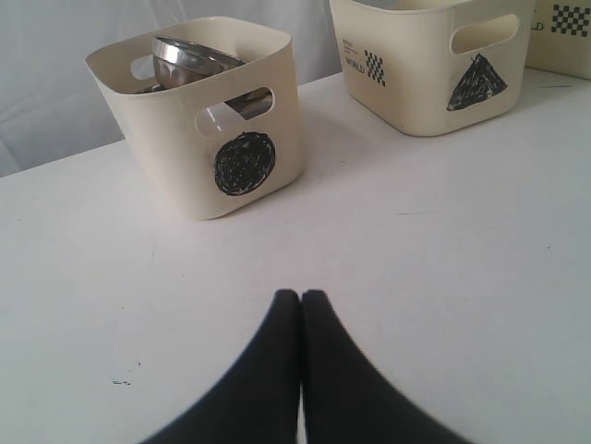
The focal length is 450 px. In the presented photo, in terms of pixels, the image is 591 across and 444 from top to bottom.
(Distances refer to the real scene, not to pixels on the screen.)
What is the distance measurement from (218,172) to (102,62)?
20.3cm

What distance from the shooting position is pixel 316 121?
0.621 metres

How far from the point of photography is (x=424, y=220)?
1.326 ft

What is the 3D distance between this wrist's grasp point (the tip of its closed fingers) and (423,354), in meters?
0.203

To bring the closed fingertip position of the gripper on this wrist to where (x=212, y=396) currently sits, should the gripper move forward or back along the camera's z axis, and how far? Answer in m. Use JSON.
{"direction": "back", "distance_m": 0.048}

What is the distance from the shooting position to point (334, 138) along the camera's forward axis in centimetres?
57.0

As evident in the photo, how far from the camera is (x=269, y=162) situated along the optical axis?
457 millimetres

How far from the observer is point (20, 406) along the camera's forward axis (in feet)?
1.031

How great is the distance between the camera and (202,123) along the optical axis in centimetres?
41.5

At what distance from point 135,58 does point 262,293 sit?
0.334 metres

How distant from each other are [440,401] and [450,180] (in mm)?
238

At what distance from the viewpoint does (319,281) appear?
0.363m

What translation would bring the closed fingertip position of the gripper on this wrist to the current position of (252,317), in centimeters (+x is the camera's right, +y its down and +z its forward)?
(-3.4, 5.6, 22.5)

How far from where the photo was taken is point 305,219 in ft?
1.432

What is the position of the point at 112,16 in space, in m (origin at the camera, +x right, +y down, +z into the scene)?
(-0.260, -0.263, 0.653)

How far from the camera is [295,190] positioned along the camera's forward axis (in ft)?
1.587

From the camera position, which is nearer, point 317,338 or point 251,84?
point 317,338

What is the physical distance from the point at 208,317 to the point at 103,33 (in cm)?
49.7

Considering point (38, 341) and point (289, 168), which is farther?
point (289, 168)

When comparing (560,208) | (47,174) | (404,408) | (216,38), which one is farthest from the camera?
(47,174)

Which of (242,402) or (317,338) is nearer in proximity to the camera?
(242,402)

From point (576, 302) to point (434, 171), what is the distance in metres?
0.194

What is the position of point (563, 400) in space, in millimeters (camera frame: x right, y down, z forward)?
(150, 111, 256)

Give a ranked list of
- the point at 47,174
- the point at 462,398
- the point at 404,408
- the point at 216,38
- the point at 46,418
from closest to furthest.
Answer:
the point at 404,408
the point at 462,398
the point at 46,418
the point at 216,38
the point at 47,174

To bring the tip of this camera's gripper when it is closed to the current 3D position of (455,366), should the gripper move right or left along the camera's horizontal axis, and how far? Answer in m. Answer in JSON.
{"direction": "right", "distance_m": 0.098}

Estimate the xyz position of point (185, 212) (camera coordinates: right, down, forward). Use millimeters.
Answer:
(-110, 11, 459)

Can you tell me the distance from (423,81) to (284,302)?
421 millimetres
